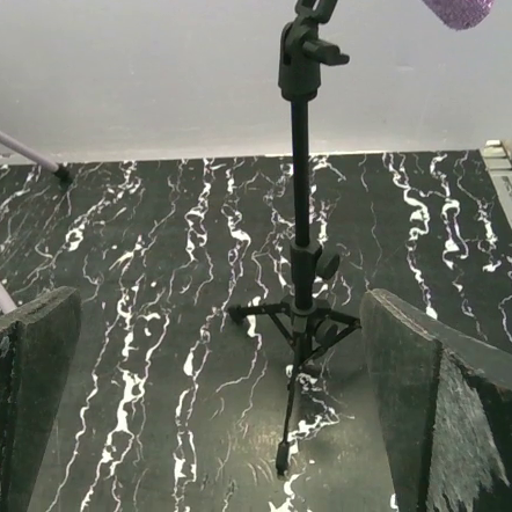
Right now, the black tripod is 28.7 centimeters from the gripper tips.
